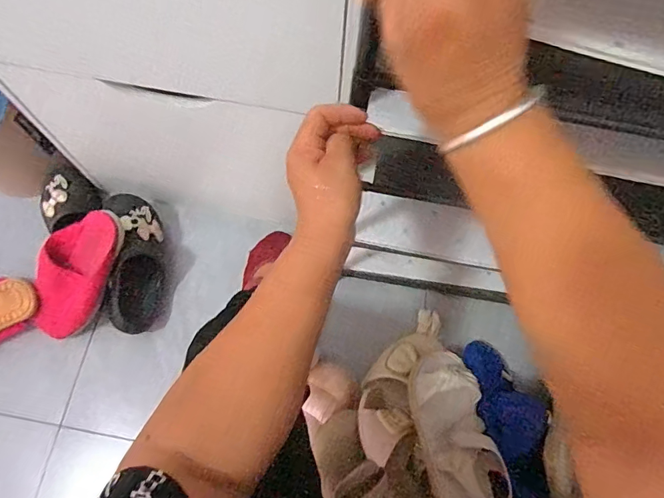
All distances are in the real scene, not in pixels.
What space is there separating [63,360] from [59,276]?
0.506ft

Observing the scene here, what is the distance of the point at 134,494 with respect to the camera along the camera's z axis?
0.26 metres

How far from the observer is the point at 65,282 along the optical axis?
798 millimetres

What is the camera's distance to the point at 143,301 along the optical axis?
83.7 cm

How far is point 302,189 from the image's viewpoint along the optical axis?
357mm

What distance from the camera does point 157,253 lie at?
847 millimetres

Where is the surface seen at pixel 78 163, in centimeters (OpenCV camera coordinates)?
(-47.4, -16.0, 84.3)

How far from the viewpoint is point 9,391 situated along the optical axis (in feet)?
2.63

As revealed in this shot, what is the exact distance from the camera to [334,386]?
77.1 cm

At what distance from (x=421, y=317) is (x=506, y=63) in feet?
2.20

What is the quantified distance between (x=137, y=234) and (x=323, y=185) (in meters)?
0.57

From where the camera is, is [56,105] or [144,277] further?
[144,277]

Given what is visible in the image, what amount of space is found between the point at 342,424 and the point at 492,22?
624 millimetres

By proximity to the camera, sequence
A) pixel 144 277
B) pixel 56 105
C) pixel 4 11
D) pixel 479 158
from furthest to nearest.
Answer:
pixel 144 277 > pixel 56 105 > pixel 4 11 > pixel 479 158

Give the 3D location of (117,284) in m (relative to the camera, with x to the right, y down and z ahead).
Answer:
(-0.382, 0.063, 0.801)

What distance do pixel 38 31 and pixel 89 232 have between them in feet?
1.02

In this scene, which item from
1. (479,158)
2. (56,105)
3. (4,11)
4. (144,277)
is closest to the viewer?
(479,158)

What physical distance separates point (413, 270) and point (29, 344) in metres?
0.71

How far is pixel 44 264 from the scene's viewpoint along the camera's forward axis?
0.78 metres

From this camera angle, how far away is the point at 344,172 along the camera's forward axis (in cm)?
34.6

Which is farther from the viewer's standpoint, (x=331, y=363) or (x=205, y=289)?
(x=205, y=289)

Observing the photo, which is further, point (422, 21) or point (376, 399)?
point (376, 399)

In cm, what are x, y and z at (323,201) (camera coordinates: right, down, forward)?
(-0.7, -3.6, 34.7)
